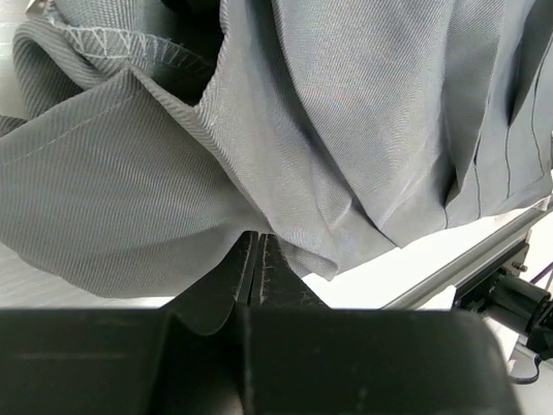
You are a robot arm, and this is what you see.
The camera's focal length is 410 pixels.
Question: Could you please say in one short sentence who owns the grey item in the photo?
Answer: I'm sorry, but the photo doesn't show who owns it.

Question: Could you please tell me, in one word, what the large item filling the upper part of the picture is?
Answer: Fabric

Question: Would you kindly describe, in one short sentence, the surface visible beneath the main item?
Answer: It is a pale, whitish surface.

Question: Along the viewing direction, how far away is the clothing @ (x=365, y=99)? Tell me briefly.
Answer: Around 15.8 centimetres.

